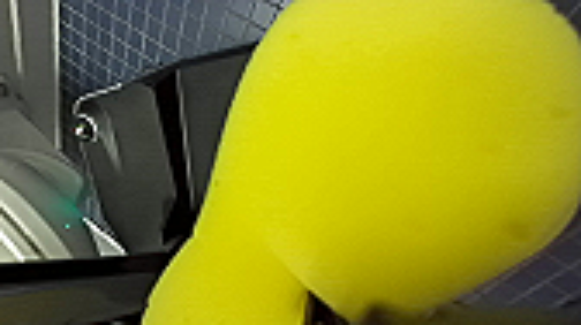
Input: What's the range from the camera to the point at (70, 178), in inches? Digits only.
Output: 30
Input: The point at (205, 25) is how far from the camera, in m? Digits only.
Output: 0.66
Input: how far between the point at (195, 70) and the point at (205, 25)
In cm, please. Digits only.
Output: 26
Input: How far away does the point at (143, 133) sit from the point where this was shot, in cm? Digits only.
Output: 49
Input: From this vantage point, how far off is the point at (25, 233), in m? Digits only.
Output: 0.54
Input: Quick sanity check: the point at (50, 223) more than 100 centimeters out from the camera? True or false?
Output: false
